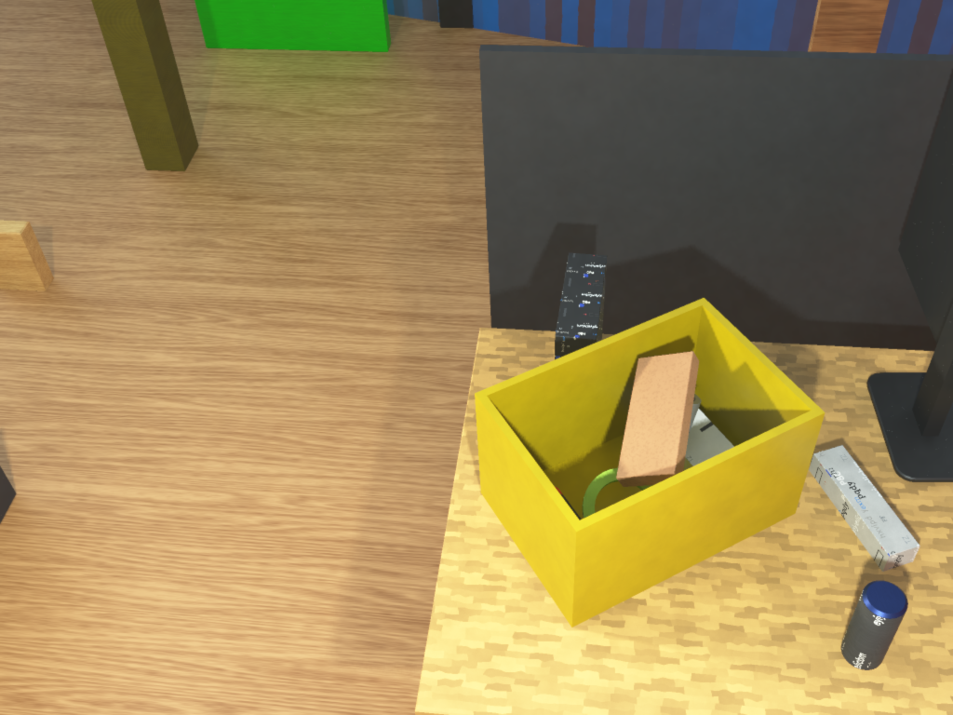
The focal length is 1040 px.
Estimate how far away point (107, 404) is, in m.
2.984
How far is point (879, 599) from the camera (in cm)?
125.2
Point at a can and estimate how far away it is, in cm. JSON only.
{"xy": [874, 625], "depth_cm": 125.6}
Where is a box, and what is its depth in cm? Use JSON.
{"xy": [864, 508], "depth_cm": 146.0}
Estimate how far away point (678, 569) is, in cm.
143.7
